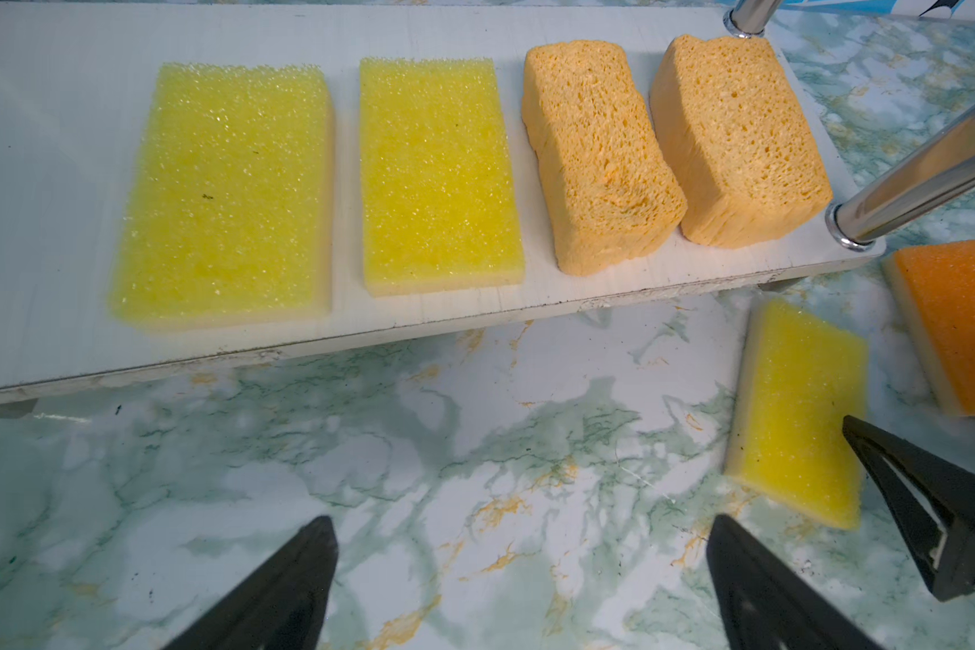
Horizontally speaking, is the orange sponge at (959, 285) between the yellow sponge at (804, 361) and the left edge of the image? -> No
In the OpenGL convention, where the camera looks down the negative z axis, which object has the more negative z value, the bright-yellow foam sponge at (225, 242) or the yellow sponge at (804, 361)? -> The yellow sponge
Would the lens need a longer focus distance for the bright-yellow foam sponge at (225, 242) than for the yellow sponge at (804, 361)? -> No
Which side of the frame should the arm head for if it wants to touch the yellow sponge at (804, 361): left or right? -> Right
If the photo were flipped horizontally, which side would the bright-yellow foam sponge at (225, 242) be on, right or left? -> Right
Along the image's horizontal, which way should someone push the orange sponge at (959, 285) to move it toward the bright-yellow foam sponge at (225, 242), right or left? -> Left
